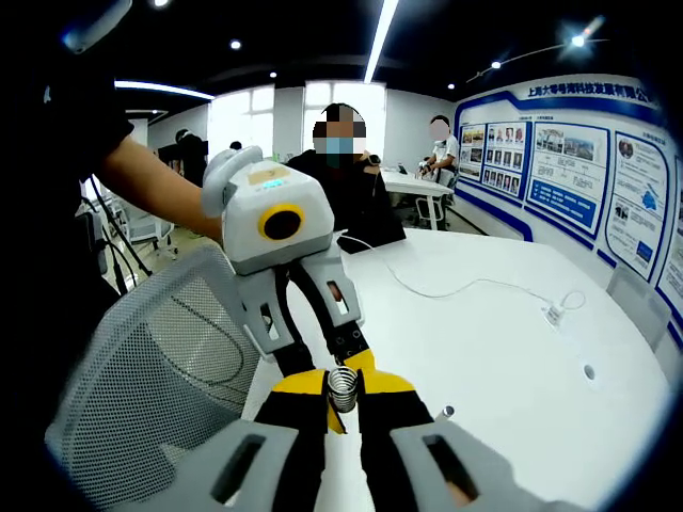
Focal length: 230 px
point (233, 99) camera range (m):
3.50
the spring at (342, 389) depth estimate (m):
0.11
farthest of point (466, 316) and point (363, 78):
point (363, 78)
point (233, 99) / the spring at (342, 389) distance (m):
5.56
lens-to-point (308, 102) distance (m):
3.67
